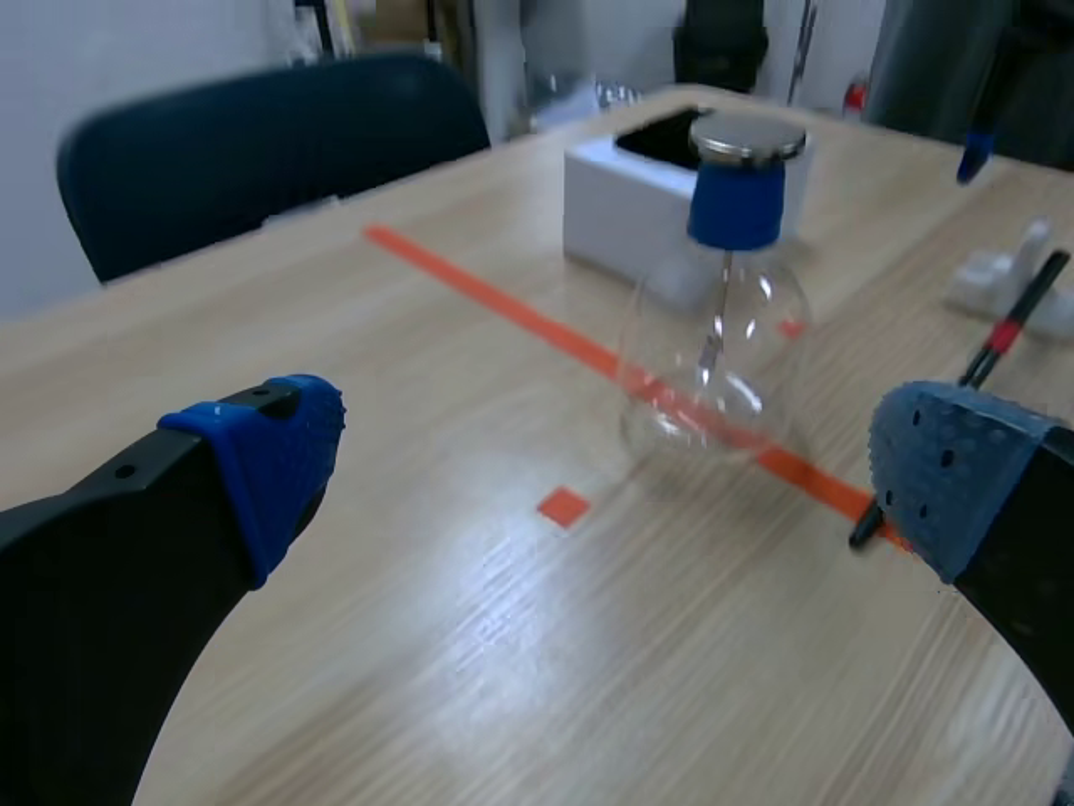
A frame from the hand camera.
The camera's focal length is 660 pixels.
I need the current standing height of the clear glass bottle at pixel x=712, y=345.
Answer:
Its top is 15.1 centimeters up.
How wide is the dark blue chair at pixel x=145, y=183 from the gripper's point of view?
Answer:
About 12.3 centimeters, judging by the image.
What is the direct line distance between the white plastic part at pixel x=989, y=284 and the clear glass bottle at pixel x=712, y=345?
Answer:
25.4 centimeters
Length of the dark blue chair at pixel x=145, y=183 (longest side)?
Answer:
I make the dark blue chair at pixel x=145, y=183 about 40.3 centimeters.
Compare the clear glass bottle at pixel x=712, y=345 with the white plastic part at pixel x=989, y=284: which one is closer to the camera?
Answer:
The nearer one is the clear glass bottle.
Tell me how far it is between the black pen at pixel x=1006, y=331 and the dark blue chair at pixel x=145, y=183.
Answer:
~63.9 centimeters
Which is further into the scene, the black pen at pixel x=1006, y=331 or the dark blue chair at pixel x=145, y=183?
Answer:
It would be the dark blue chair.
